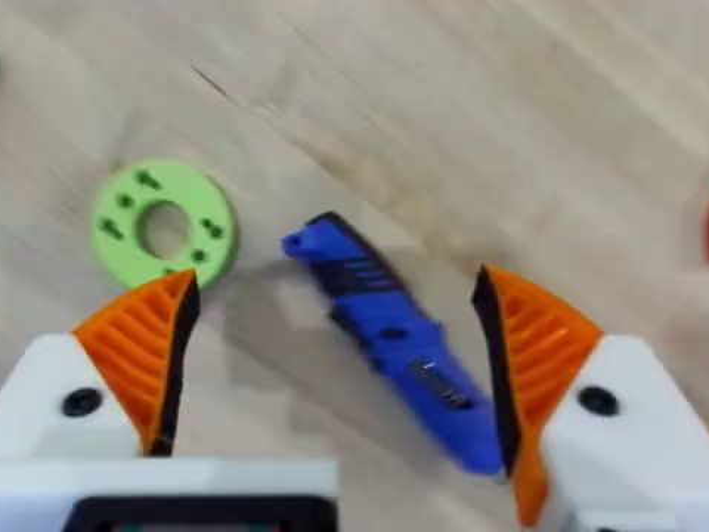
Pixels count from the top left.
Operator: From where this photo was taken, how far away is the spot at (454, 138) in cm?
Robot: 39.1 cm.
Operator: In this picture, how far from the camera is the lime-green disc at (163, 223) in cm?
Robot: 35.9 cm.
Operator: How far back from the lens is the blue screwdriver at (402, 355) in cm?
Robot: 34.7 cm.
